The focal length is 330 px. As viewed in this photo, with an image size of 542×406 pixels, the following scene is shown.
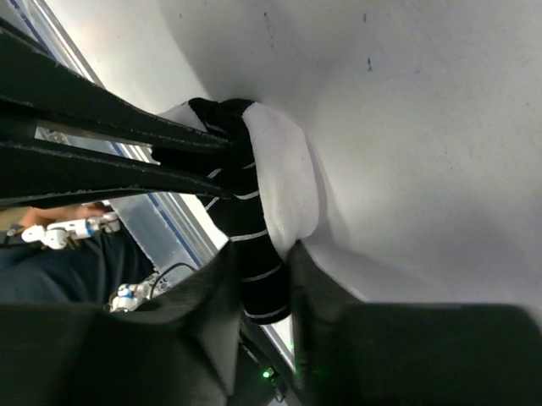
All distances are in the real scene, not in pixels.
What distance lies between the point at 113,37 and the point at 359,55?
17.1cm

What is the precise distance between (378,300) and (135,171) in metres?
0.101

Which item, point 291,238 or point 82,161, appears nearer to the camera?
point 82,161

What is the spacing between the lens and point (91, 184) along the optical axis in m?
0.089

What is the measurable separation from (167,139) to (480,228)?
0.089 metres

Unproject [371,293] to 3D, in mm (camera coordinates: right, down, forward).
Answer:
(37, 37, 132)

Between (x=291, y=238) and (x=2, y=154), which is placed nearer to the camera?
(x=2, y=154)

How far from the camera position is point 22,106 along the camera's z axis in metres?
0.076

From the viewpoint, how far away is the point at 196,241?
1.001ft

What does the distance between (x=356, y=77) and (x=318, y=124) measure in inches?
0.89

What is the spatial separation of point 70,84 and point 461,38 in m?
0.088

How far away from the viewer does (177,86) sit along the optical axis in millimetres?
162

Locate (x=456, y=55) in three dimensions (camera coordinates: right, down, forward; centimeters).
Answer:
(3.4, -2.8, 6.3)

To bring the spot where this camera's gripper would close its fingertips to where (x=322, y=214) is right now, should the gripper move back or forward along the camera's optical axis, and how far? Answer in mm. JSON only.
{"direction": "back", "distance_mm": 22}

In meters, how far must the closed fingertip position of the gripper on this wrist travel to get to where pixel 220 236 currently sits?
0.104

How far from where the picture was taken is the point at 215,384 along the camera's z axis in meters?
0.080

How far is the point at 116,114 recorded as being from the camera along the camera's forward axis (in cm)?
9.0

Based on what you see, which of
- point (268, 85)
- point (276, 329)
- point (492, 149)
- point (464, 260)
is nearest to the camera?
point (492, 149)

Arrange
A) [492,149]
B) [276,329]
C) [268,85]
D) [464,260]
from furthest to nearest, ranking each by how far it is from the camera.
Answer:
1. [276,329]
2. [268,85]
3. [464,260]
4. [492,149]

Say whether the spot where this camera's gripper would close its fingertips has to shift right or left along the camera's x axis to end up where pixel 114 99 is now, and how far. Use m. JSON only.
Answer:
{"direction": "left", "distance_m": 0.039}

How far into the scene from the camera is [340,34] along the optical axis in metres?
0.080

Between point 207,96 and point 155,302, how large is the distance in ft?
0.318

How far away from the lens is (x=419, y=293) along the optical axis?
0.110 meters

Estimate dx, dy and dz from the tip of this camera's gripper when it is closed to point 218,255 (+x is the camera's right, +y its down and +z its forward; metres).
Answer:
(-0.016, 0.001, -0.030)

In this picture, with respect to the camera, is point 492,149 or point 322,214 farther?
point 322,214

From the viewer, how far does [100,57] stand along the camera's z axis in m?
0.230

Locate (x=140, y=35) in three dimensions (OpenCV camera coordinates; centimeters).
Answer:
(-6.8, -8.2, 16.4)
